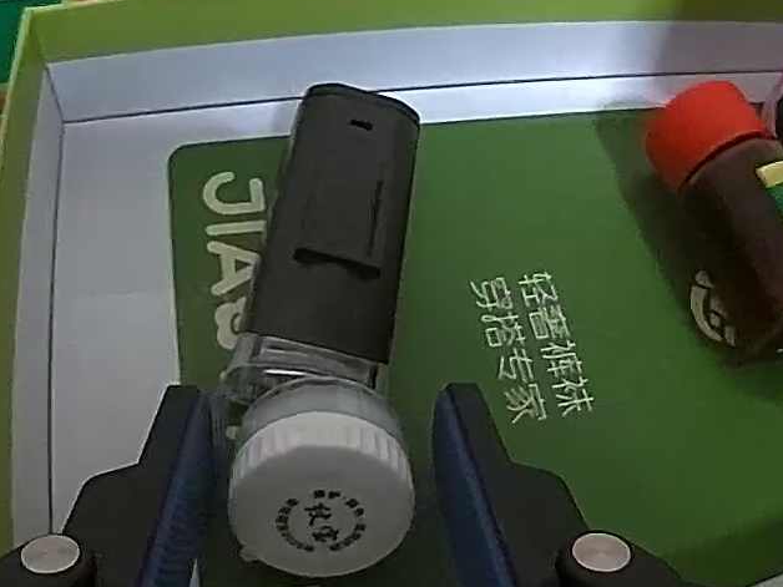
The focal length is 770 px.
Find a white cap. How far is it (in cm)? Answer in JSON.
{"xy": [319, 484], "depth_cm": 10.2}
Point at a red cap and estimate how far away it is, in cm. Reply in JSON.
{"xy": [707, 119], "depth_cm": 14.5}
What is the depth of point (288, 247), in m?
0.131
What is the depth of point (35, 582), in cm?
7.1
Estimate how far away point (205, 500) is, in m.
0.109
